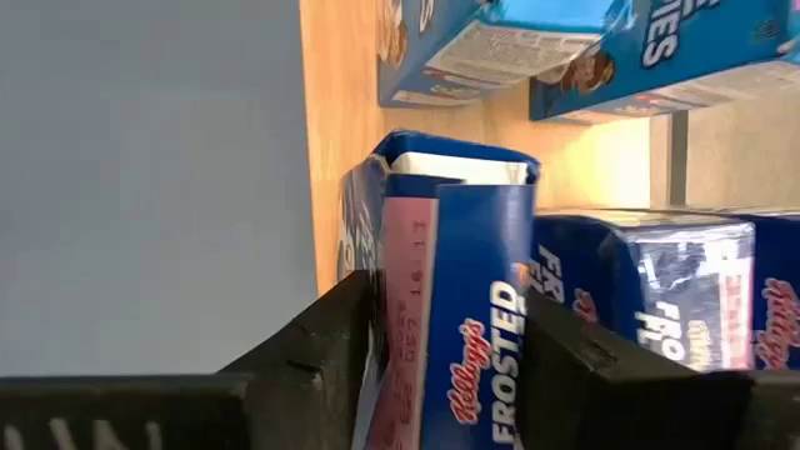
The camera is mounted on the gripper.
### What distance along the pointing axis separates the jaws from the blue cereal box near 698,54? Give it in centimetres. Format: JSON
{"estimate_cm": 4}

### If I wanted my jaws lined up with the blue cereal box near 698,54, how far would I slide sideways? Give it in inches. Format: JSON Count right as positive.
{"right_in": 3}

